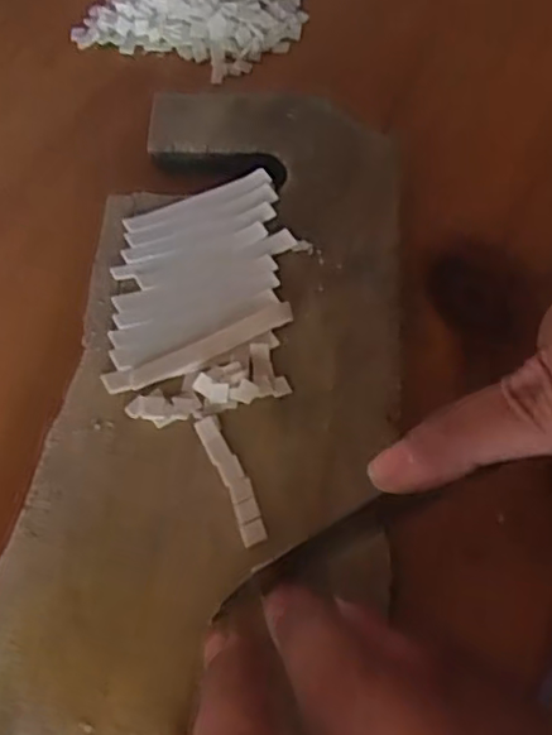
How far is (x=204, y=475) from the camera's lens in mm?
219

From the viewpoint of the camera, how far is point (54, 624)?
0.652 feet

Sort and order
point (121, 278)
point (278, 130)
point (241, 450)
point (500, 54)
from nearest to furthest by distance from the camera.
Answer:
1. point (241, 450)
2. point (121, 278)
3. point (278, 130)
4. point (500, 54)

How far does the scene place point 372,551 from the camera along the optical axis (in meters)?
0.205

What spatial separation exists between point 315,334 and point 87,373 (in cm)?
6.9

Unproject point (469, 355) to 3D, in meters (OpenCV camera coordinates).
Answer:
(0.060, -0.004, 0.250)

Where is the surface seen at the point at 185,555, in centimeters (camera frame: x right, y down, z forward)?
(-2.4, 4.9, 20.8)

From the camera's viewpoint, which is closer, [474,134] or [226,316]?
[226,316]

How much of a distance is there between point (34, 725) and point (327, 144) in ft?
0.653

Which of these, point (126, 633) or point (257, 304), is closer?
point (126, 633)

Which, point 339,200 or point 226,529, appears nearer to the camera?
point 226,529

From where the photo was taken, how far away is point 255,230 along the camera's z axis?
0.256 metres

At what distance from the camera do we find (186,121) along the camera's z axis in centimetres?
27.9

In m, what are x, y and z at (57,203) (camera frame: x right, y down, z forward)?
(-0.080, -0.060, 0.285)

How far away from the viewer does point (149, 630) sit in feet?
0.651

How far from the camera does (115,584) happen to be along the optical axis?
0.204 meters

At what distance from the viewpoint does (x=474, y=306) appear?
0.260 meters

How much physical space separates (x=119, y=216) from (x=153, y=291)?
0.107ft

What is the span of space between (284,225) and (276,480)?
0.085 metres

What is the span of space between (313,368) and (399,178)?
8.3 cm

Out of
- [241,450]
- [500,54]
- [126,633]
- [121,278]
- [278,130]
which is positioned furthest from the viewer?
[500,54]

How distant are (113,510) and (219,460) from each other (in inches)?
1.24

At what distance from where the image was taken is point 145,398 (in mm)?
229
